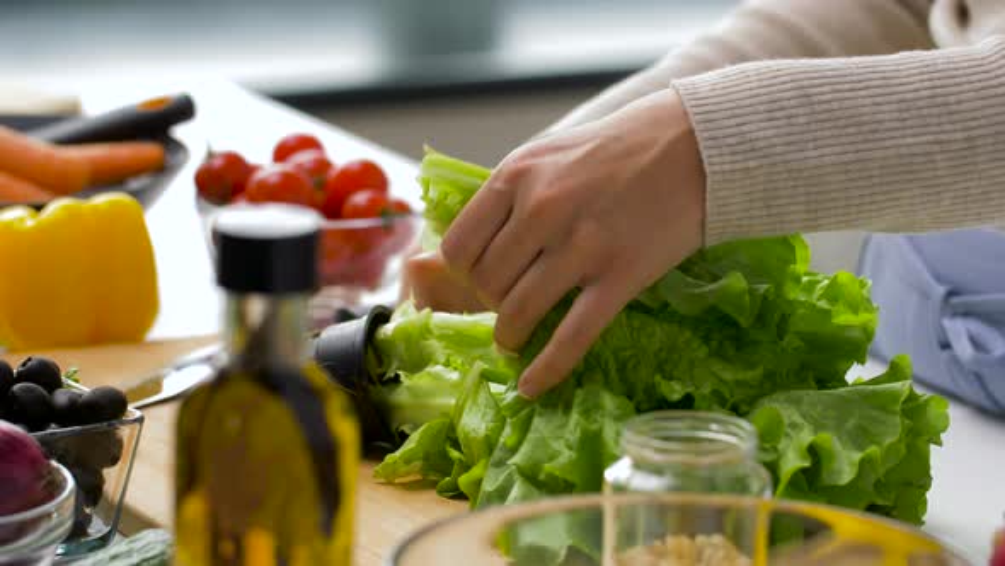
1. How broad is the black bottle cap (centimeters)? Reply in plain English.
Roughly 3.3 centimetres.
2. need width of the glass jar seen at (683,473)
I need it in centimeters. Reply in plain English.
6.1 centimetres or so.
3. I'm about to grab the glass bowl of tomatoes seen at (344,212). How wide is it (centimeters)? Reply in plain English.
Around 13.5 centimetres across.
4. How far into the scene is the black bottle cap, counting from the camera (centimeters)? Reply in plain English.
Roughly 86.2 centimetres from the viewpoint.
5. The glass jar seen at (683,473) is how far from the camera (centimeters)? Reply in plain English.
Its depth is about 98.3 centimetres.
